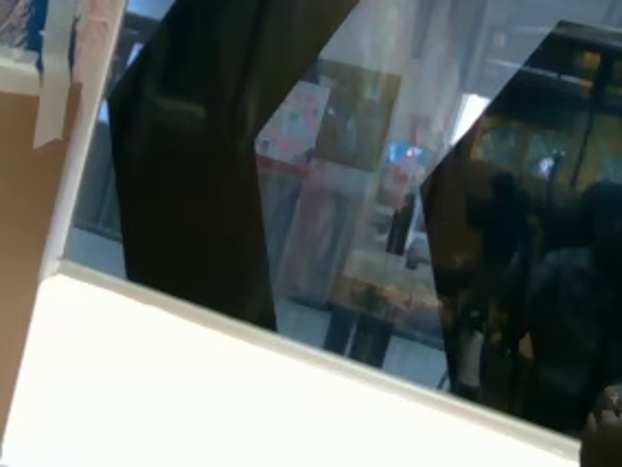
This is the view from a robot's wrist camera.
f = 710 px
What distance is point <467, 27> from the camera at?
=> 30.5 in
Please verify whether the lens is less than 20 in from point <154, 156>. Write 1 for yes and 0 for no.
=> 0
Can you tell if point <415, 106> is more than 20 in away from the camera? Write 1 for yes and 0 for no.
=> 1
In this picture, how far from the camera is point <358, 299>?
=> 32.7 in
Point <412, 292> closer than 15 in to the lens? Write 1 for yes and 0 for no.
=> 0
